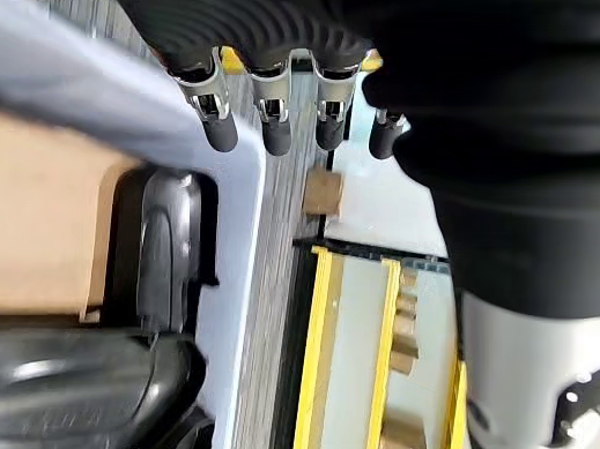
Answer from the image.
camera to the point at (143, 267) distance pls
33.5 centimetres

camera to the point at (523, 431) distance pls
6.4 centimetres

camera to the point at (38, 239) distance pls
28.0 centimetres

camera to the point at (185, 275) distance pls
38.5 centimetres

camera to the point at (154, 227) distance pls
34.4 centimetres

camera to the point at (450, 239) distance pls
6.6 centimetres

